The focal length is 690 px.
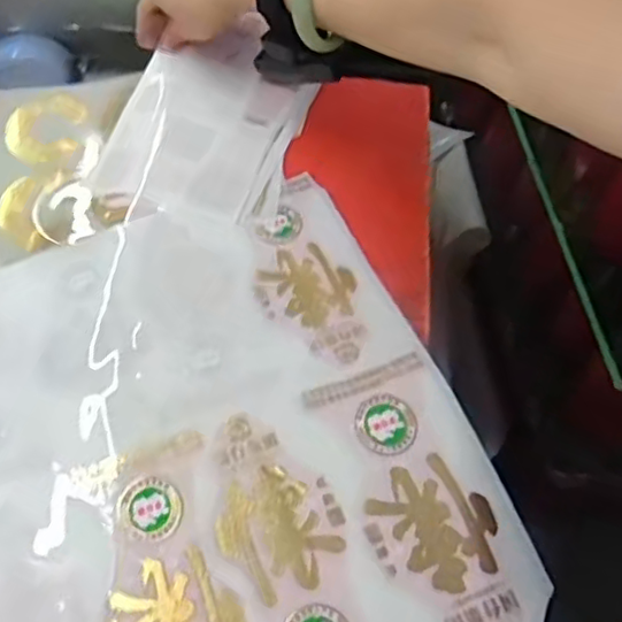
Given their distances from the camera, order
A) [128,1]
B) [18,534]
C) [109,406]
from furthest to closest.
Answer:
[128,1], [109,406], [18,534]

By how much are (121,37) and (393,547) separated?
579 millimetres

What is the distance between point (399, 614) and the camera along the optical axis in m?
0.368

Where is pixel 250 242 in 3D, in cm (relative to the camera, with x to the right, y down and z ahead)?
(-4.6, -5.1, 48.0)

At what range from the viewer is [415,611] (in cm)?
36.9

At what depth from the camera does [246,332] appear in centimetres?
44.2

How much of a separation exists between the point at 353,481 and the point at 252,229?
185 millimetres

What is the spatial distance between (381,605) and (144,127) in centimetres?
38.5

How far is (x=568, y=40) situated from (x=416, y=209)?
208 mm

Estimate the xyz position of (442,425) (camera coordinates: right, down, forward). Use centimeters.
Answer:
(7.0, 6.1, 41.3)

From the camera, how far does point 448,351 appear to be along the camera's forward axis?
3.442 feet

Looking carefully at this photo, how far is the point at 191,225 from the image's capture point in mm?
487

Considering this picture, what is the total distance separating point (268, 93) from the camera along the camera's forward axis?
0.542 m

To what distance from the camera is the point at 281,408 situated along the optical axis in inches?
16.31

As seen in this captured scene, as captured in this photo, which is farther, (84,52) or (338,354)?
(84,52)

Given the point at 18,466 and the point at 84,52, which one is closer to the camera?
the point at 18,466

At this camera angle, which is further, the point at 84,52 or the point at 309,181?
the point at 84,52

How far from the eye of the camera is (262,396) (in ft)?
1.370

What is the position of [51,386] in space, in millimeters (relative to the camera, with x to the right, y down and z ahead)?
(-161, 44, 415)

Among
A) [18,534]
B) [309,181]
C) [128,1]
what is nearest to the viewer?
[18,534]

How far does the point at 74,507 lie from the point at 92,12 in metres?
0.511

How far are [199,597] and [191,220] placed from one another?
0.800 ft

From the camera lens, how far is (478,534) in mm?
386
